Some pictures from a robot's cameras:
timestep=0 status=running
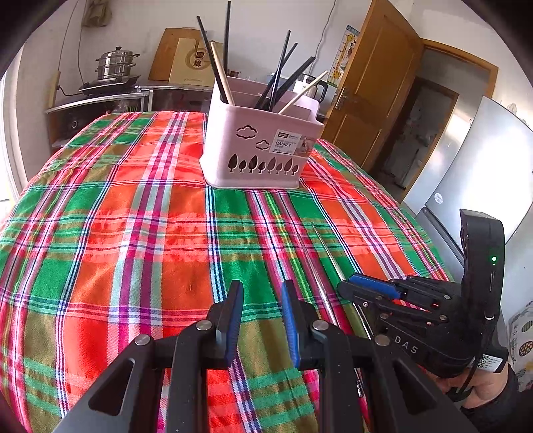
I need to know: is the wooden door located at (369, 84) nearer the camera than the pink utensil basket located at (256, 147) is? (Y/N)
N

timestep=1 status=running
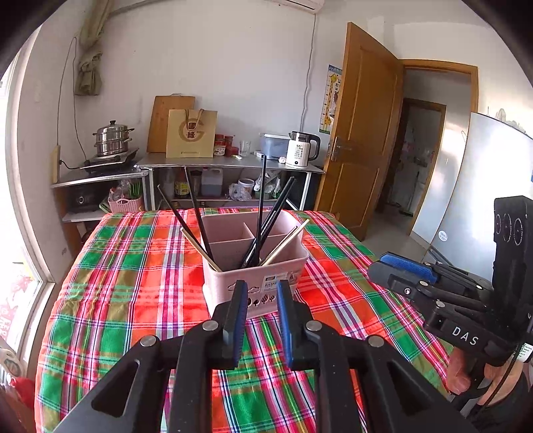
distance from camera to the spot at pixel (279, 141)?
1.343 m

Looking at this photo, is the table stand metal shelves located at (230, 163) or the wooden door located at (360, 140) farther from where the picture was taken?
The wooden door

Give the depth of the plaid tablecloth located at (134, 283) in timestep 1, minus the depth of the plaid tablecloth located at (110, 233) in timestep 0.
0.159 m

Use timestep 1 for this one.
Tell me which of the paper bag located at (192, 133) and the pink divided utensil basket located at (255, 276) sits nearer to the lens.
The pink divided utensil basket

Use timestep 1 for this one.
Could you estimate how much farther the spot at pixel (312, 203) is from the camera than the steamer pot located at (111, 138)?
0.615 m

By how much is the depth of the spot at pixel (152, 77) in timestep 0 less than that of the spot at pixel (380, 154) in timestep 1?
0.548 m

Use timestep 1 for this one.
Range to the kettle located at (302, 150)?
1.192 m

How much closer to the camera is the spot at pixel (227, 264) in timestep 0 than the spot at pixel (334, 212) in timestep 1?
1.410 m

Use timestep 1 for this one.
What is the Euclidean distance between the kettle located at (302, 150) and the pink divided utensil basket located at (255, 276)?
1.119 m

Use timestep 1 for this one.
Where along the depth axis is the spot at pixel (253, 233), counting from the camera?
0.336 m

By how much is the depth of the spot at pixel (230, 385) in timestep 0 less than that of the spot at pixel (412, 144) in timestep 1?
2.537 m

